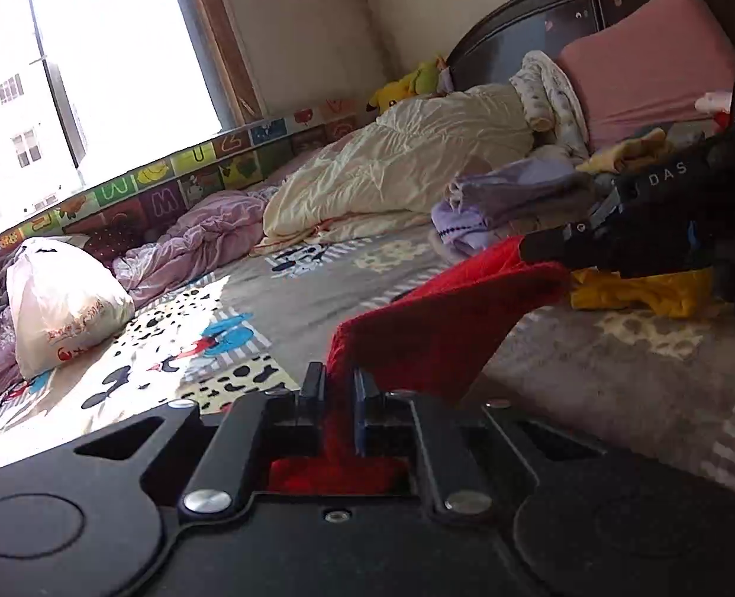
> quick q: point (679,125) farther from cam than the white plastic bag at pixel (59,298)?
no
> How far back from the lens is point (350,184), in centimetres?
Around 114.7 centimetres.
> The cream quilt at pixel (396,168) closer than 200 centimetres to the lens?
yes
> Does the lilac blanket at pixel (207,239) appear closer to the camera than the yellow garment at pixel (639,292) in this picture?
no
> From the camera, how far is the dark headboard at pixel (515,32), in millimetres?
Roughly 1255 millimetres.
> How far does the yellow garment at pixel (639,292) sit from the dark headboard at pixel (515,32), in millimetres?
I'd say 1223 millimetres.
